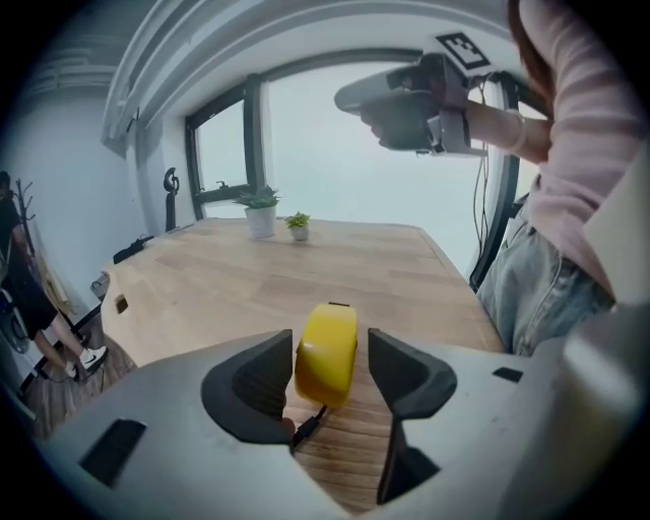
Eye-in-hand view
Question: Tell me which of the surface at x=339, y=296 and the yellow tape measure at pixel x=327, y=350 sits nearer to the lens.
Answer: The yellow tape measure at pixel x=327, y=350.

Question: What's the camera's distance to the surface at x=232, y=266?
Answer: Approx. 319 mm.

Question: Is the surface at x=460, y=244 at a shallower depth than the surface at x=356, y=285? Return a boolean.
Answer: False

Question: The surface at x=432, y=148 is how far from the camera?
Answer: Approx. 154 mm.

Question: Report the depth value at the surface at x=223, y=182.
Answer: Approx. 1182 mm.

